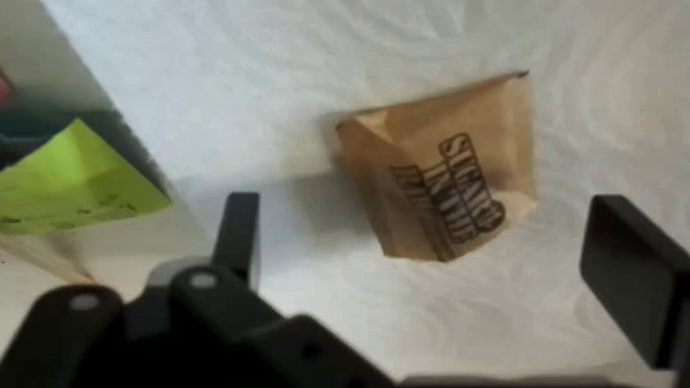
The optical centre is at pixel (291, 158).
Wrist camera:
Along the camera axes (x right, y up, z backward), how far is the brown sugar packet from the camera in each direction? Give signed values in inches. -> 1.4, -0.1, -6.4
